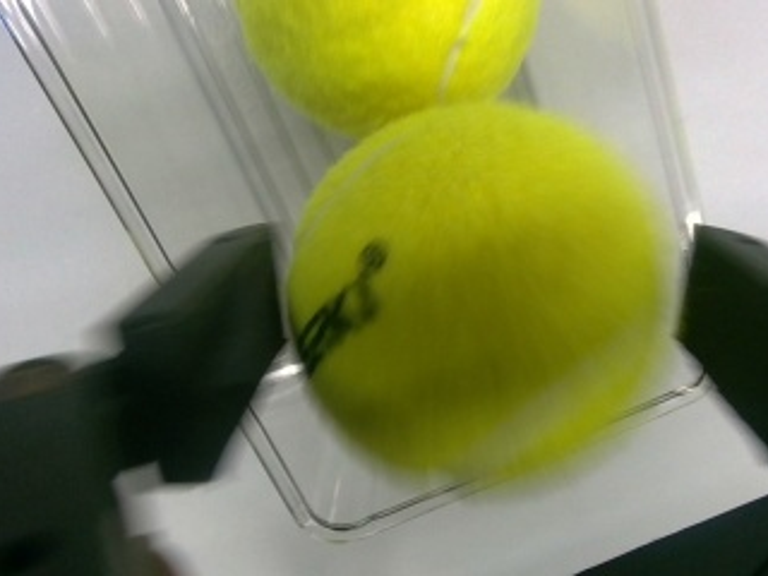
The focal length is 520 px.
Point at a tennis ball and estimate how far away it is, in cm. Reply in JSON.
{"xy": [368, 61], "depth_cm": 9.2}
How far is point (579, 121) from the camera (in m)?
0.17
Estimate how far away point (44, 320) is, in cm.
16.2
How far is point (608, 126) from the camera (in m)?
0.17
